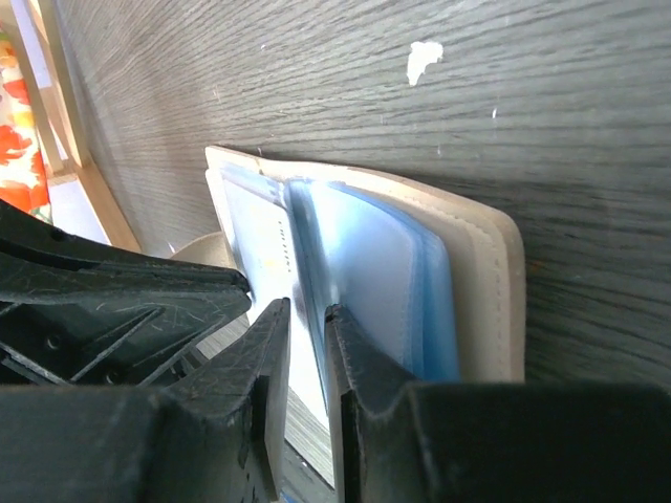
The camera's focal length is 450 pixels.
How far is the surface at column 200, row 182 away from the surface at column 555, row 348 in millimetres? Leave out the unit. 182
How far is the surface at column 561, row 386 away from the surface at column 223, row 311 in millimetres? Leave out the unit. 167
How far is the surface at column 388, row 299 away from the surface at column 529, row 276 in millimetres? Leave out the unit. 36
